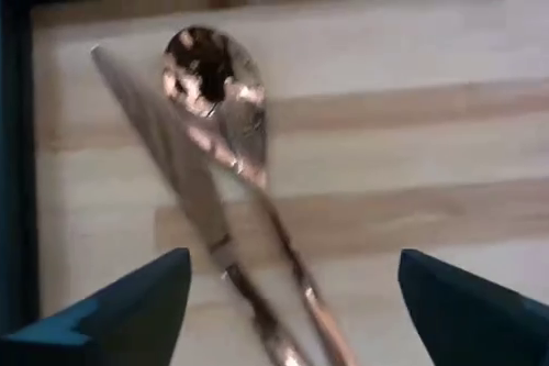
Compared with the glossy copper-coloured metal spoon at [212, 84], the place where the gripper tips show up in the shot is lower.
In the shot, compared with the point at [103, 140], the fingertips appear lower.
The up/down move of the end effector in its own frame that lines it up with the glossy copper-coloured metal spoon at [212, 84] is 5.0 cm up.
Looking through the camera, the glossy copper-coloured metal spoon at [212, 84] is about 15.2 cm away.
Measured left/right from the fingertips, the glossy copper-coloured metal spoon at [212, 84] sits 3.2 cm to the left.
